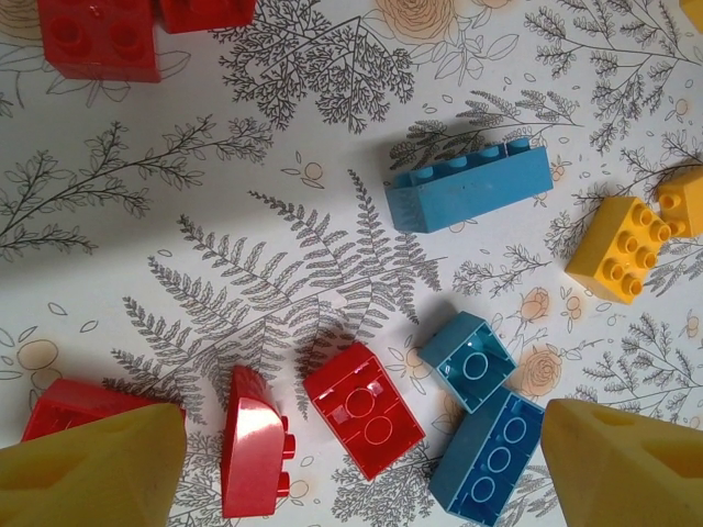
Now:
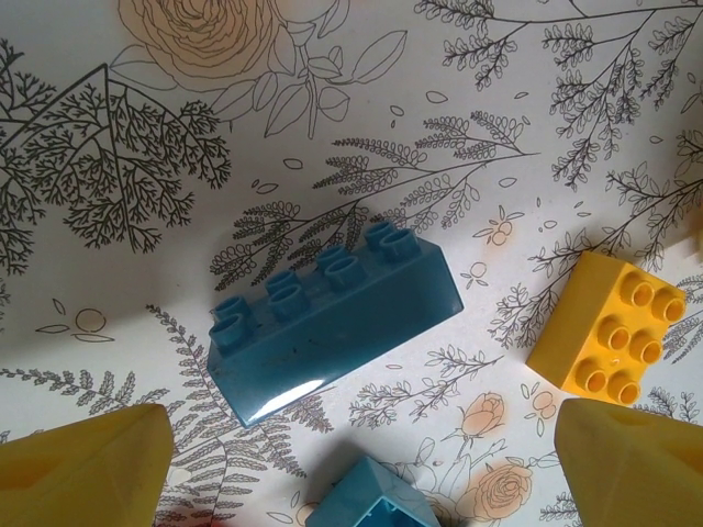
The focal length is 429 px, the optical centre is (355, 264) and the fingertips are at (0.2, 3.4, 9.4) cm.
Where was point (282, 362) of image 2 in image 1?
[456, 193]
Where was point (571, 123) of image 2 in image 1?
[602, 111]
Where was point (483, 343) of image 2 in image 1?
[540, 248]
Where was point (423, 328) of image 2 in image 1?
[530, 194]
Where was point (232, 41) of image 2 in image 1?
[427, 19]
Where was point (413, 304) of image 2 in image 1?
[527, 177]
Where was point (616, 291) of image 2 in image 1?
[630, 215]
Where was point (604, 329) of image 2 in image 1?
[622, 239]
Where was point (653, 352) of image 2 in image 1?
[651, 261]
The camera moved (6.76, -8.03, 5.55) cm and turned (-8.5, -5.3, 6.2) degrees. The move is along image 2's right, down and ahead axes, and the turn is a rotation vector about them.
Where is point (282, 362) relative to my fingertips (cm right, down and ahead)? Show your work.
Same point in image 1: (456, 193)
Lens distortion: small
With the camera's turn undone = (456, 193) rotated by (8.5, 5.3, -6.2) degrees = (491, 109)
Disparity in y = 109 - 362 = -253 px
Pixels from centre = 109 - 264 = -155 px
Depth = (focal length × move down - pixels from centre × move ahead) / disparity = (429 × (-8.03) - (-155) × 5.55) / (-253) = (-3444.87 - (-860.25)) / (-253) = -2584.62 / (-253) = 10.2 cm
Right of the camera = (x - centre x) × depth / focal length = (282 - 355) × 10.2 / 429 = -1.7 cm
Down from the camera = (y - centre y) × depth / focal length = (362 - 264) × 10.2 / 429 = 2.3 cm
From the fingertips = (right, down, depth) - fingertips = (-1.7, 2.3, 10.2) - (0.2, 3.4, 9.4) = (-1.9, -1.1, 0.8) cm
Between the fingers? maybe
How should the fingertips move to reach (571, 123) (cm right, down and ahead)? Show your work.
Same point in image 1: (602, 111)
Lens distortion: small
With the camera's turn undone = (602, 111) rotated by (8.5, 5.3, -6.2) degrees = (655, -11)
Disparity in y = -11 - 123 = -134 px
Pixels from centre = -11 - 264 = -275 px
Depth = (focal length × move down - pixels from centre × move ahead) / disparity = (429 × (-8.03) - (-275) × 5.55) / (-134) = (-3444.87 - (-1526.25)) / (-134) = -1918.62 / (-134) = 14.3 cm
Right of the camera = (x - centre x) × depth / focal length = (571 - 355) × 14.3 / 429 = 7.2 cm
Down from the camera = (y - centre y) × depth / focal length = (123 - 264) × 14.3 / 429 = -4.7 cm
From the fingertips = (right, down, depth) - fingertips = (7.2, -4.7, 14.3) - (0.2, 3.4, 9.4) = (7.0, -8.1, 4.9) cm
Between the fingers? no
